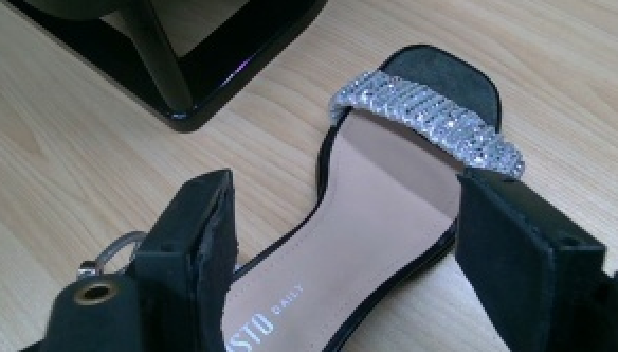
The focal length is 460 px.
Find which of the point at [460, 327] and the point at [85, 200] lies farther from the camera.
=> The point at [85, 200]
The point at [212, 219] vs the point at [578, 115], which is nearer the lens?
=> The point at [212, 219]
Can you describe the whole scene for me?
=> An open-toed sandal with a beige insole and a glittery silver strap lies on a pale wood-grain surface. Two dark gripper fingers reach in from the lower left and right, on either side of it. A glossy black frame-like object with a post stands at the top left.
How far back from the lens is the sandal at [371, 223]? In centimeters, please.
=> About 21.2 centimeters
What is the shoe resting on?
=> The shoe is resting on a light wood-look surface.
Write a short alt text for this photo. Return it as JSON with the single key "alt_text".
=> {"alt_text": "A sandal with a sparkly silver strap lies on a light wood-look surface between two dark gripper fingers."}
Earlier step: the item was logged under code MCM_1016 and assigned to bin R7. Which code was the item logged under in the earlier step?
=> The item was logged under code MCM_1016.
